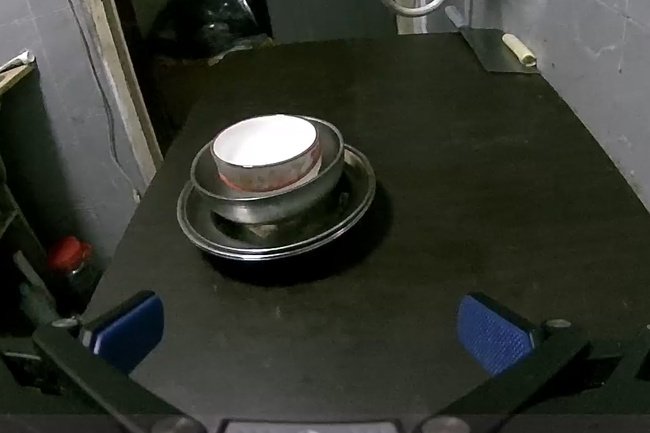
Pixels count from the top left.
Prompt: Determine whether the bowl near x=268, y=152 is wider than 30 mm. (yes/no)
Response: Yes.

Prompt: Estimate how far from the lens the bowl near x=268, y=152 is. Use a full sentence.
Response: The bowl near x=268, y=152 appears at a camera distance of 342 mm.

